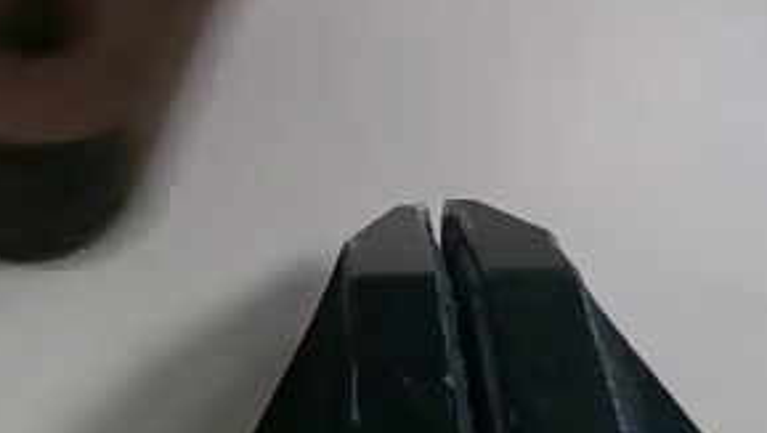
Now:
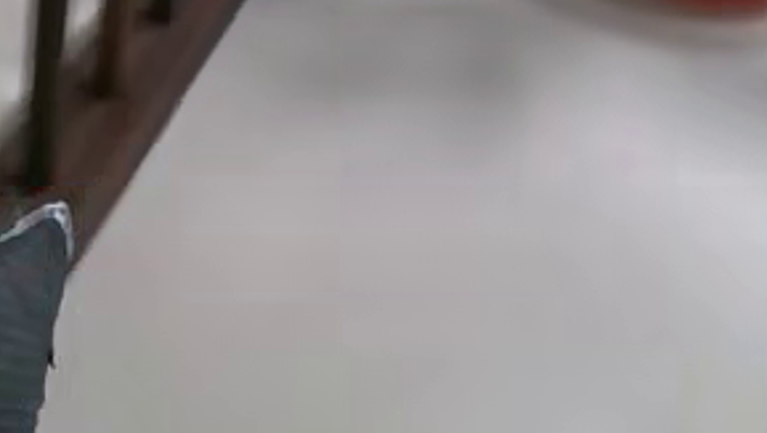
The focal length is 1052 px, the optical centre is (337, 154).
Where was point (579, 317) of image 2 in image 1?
out of view
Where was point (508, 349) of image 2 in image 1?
[539, 9]
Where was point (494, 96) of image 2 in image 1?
out of view
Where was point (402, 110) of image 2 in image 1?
out of view
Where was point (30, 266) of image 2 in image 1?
on the gripper
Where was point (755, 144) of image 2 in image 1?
out of view
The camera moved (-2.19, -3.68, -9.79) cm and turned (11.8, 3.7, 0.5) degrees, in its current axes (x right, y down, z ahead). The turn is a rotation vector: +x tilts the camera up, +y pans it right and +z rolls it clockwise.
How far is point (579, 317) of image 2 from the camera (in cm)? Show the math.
Same point in image 1: out of view, so can't triangulate
Depth by eye ≈ 26.6 cm
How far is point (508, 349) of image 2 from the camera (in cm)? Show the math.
Same point in image 1: (539, 9)
Lens distortion: small
With the camera's turn undone = (539, 9) rotated by (-11.8, -3.7, -0.5) degrees = (468, 226)
Shift in y = 226 - 349 = -123 px
Pixels from centre = 226 - 154 = 72 px
Depth = (focal length × move down - pixels from centre × move ahead) / shift = (1052 × (-3.68) - 72 × (-9.79)) / (-123) = (-3871.36 - (-704.88)) / (-123) = -3166.48 / (-123) = 25.7 cm
